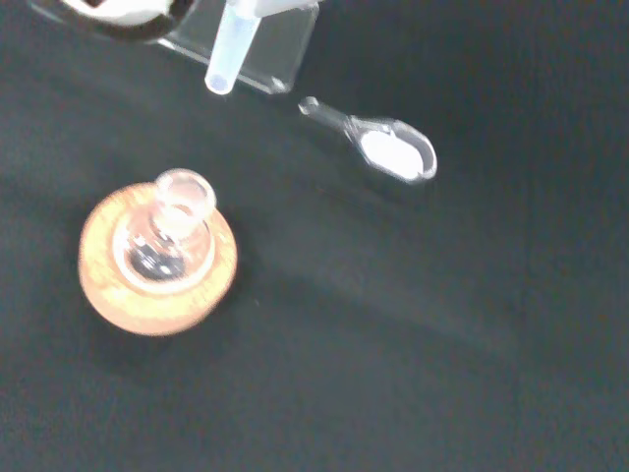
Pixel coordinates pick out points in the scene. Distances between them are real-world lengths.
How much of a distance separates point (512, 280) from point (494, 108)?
15.4 cm

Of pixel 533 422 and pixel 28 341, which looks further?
pixel 533 422

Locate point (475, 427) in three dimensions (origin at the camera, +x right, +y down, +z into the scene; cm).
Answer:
(9.9, 12.0, 38.1)

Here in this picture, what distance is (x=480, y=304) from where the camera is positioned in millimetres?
420

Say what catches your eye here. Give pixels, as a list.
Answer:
- funnel stem (231, 53)
- small clear scoop (389, 148)

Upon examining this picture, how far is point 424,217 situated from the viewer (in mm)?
431

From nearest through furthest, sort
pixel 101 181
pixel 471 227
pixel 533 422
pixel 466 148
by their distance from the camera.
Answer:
1. pixel 101 181
2. pixel 533 422
3. pixel 471 227
4. pixel 466 148

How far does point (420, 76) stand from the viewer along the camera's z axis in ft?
1.597

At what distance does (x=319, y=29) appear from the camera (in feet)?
1.528

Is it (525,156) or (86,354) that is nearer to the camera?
(86,354)

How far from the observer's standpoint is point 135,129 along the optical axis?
1.220 ft

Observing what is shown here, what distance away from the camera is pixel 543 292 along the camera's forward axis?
446 millimetres

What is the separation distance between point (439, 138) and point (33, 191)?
11.41 inches

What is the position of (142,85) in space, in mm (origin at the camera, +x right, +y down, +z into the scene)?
(-112, -97, 386)

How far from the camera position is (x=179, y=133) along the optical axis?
38.3 cm

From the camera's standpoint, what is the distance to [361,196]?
0.418 m

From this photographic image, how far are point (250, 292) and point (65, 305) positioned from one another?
10.1 centimetres
